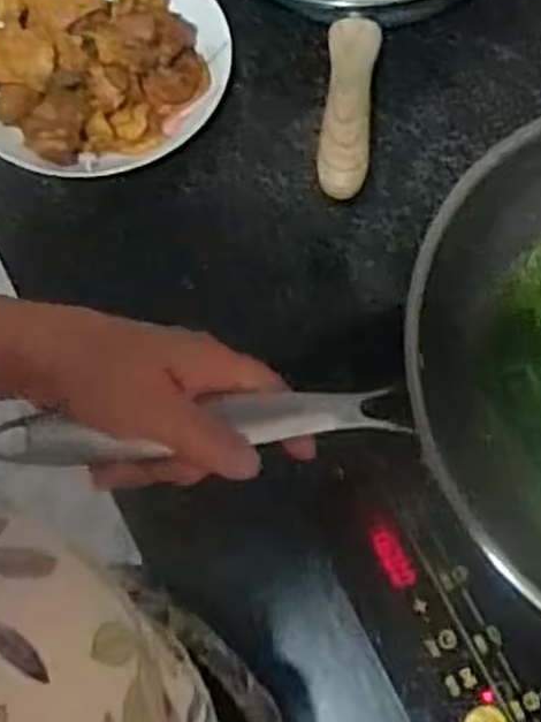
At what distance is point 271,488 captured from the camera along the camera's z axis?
22.92 inches

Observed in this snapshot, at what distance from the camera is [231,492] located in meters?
0.591

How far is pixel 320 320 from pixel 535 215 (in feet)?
0.587

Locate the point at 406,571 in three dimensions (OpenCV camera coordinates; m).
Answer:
(0.082, 0.122, 0.548)

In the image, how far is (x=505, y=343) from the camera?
1.789 ft

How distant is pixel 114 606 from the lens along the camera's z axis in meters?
0.326

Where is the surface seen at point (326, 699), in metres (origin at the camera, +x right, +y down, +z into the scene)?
(0.035, 0.200, 0.571)

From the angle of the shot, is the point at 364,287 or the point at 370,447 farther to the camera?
the point at 364,287

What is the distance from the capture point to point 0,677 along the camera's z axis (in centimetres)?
28.8

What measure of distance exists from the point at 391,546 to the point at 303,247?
0.768 feet

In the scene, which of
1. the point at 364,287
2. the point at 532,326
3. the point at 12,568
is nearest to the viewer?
the point at 12,568

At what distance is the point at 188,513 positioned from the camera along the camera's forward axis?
1.968 feet

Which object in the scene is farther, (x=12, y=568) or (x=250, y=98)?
(x=250, y=98)

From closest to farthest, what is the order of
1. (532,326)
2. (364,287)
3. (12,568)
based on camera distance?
(12,568), (532,326), (364,287)

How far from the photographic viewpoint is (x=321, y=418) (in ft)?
1.523

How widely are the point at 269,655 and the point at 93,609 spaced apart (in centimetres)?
29.7

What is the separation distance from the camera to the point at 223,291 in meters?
0.676

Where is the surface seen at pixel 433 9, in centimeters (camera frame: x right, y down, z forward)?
(13.1, -28.4, 69.6)

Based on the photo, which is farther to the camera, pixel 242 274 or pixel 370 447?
pixel 242 274

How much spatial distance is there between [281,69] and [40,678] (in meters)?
0.542

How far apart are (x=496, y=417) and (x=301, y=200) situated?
0.240 m

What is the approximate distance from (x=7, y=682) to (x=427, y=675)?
0.310 meters

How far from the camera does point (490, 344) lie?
545 millimetres
